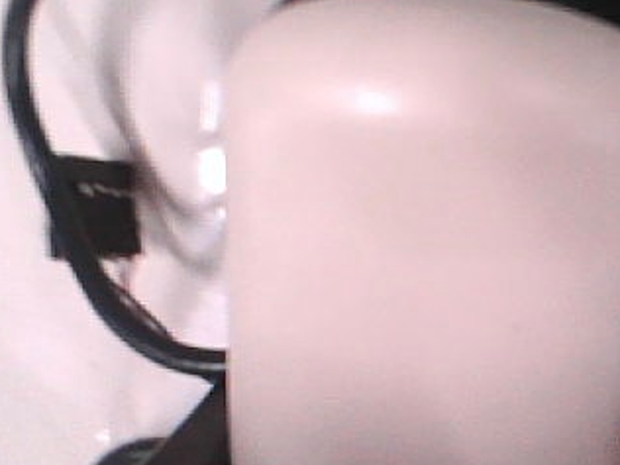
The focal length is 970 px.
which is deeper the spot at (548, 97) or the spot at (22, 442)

The spot at (22, 442).

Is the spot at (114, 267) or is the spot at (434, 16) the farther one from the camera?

The spot at (114, 267).

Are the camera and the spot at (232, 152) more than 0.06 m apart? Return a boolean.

True

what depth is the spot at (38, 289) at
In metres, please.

0.174 m.

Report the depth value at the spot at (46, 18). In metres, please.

0.150 m.

